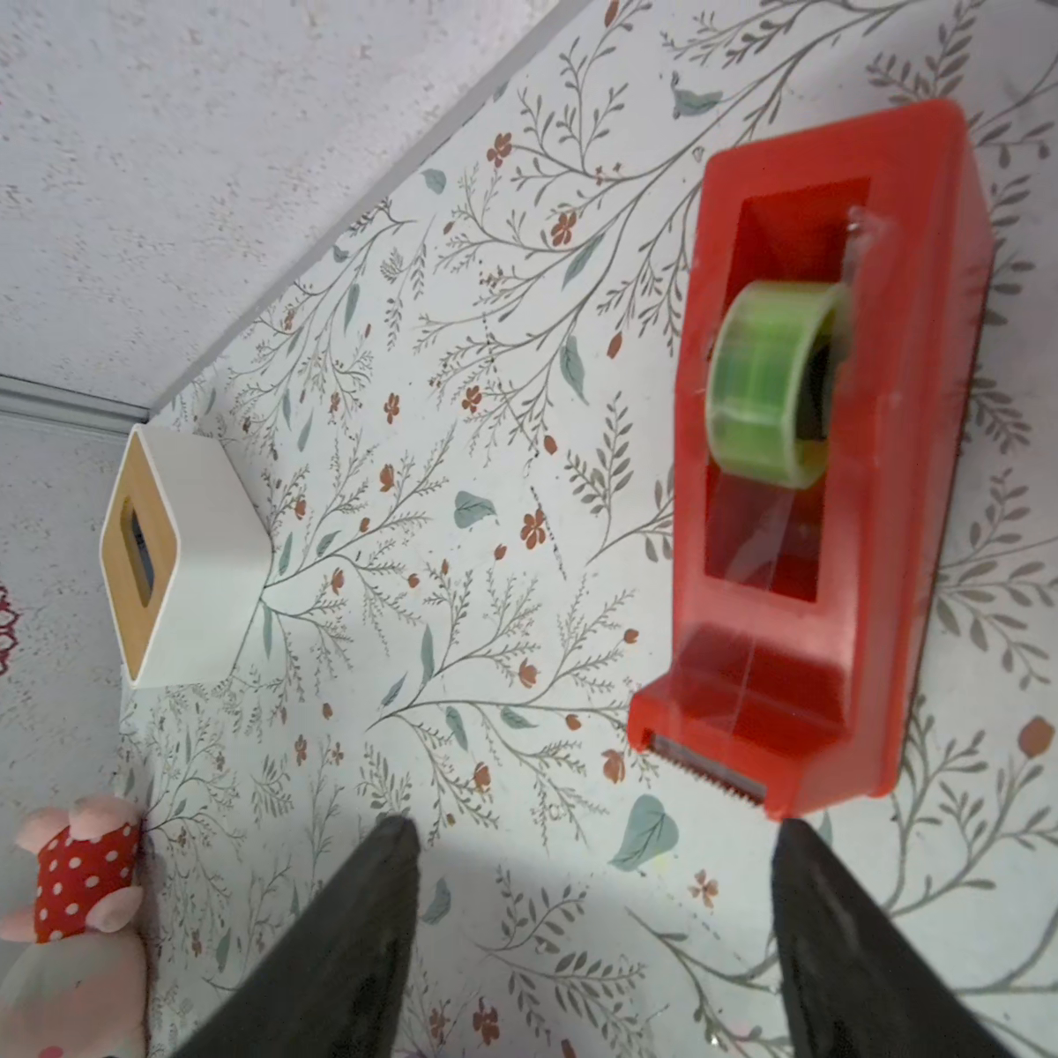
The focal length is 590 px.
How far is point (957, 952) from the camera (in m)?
0.158
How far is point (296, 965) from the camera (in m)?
0.065
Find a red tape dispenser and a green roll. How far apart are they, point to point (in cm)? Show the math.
Red tape dispenser: pixel (917, 458), depth ≈ 13.5 cm
Green roll: pixel (770, 403), depth ≈ 12.5 cm
Offset across the image ≈ 3.8 cm
Depth offset = 13.5 - 12.5 = 1.0 cm
Straight-line distance = √(offset across the image² + depth offset²) = √(3.8² + 1.0²) = 3.9 cm
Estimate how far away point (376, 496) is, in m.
0.357
